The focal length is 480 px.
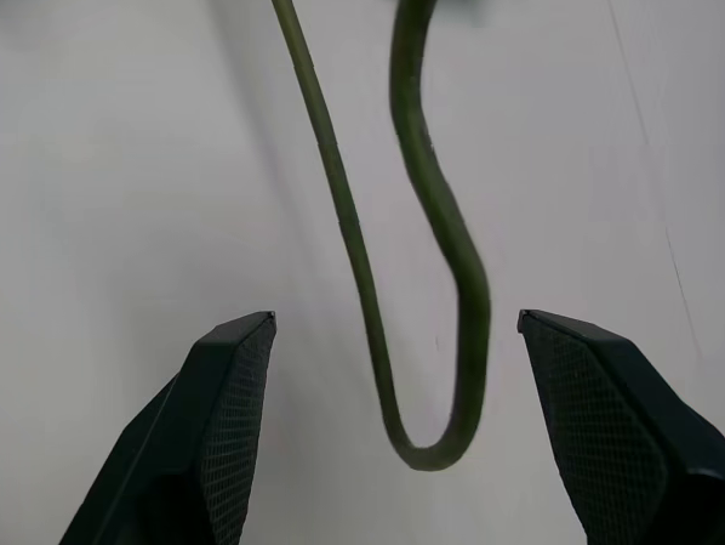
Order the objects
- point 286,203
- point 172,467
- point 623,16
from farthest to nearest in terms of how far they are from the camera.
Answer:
1. point 623,16
2. point 286,203
3. point 172,467

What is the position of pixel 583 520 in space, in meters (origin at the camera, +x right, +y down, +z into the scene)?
(0.036, 0.040, 0.077)

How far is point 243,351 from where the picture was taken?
0.078 meters

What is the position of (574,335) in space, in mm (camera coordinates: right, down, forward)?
(36, 11, 82)

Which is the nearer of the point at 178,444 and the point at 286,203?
the point at 178,444

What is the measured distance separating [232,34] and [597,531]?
6.97 inches

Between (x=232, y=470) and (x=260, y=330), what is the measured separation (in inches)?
1.06

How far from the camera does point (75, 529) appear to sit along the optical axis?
2.14 inches

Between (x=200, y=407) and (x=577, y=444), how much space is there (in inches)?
2.37

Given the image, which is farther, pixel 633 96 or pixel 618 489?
pixel 633 96

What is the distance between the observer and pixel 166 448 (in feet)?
0.196

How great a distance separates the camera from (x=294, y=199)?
17.8 cm

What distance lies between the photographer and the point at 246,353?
0.262ft

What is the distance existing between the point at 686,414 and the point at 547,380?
0.030m

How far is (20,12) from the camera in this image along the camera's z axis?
0.446 feet

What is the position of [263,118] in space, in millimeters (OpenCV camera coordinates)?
(-36, -56, 174)

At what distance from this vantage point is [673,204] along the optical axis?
329 millimetres

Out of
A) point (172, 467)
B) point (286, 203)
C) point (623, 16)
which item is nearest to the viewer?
point (172, 467)

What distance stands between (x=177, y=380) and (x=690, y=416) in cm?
7.1

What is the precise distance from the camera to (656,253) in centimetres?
31.9

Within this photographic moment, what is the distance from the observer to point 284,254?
0.569 ft

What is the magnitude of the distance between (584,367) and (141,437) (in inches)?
2.64
